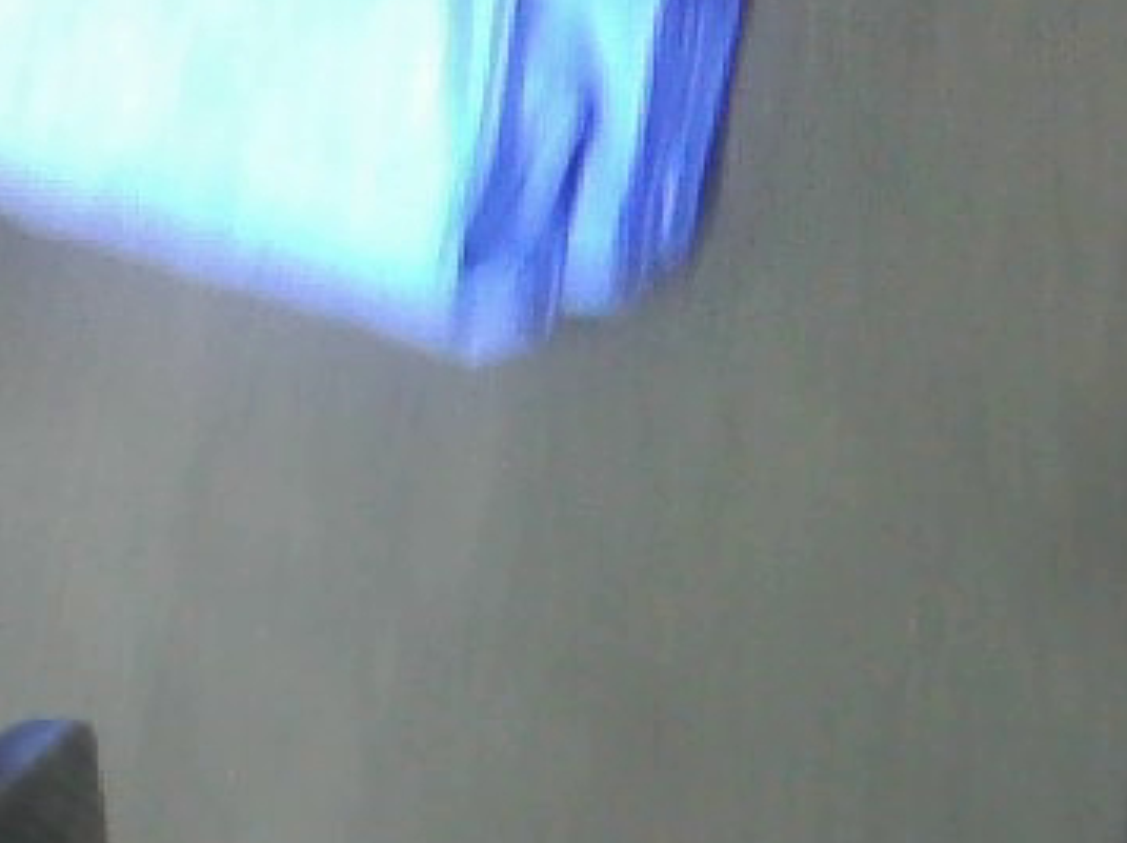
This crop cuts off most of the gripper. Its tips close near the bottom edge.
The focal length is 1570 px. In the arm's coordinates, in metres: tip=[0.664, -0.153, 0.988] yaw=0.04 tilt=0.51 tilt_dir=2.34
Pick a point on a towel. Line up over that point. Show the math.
Towel: at (333, 55)
Going straight down, the gripper lands at: (959, 569)
Error right in the image ≈ -0.131 m
Error up in the image ≈ 0.110 m
Image right, in the arm's axes = (cos(yaw), sin(yaw)) = (cos(0.04), sin(0.04)) = (0.999, 0.040)
Image up, in the arm's axes = (-sin(yaw), cos(yaw)) = (-0.040, 0.999)
Move = error right × image right + error up × image up = -0.131 × (0.999, 0.040) + 0.110 × (-0.040, 0.999) = (-0.135, 0.105) m
Target = tip + move = (0.664, -0.153) + (-0.135, 0.105) = (0.529, -0.048) m
Length of the move = √((-0.135)² + 0.105²) = 0.171 m
Already lined up (within 0.02 m)? 0.171 ≥ 0.02, so no
